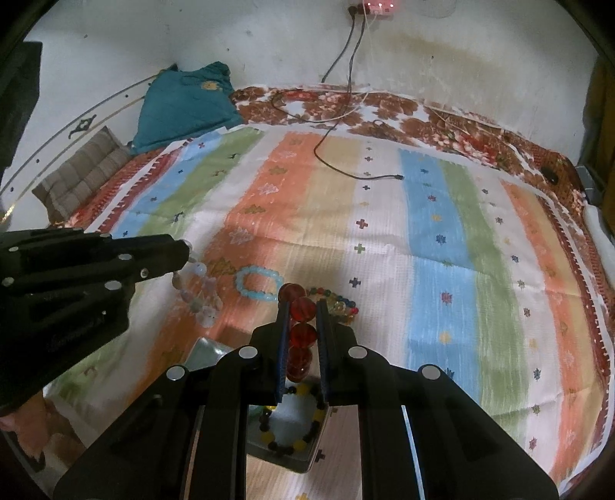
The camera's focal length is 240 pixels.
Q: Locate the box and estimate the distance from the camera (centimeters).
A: (288, 454), 17.8 centimetres
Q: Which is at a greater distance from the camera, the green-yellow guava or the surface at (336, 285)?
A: No green-yellow guava in this image.
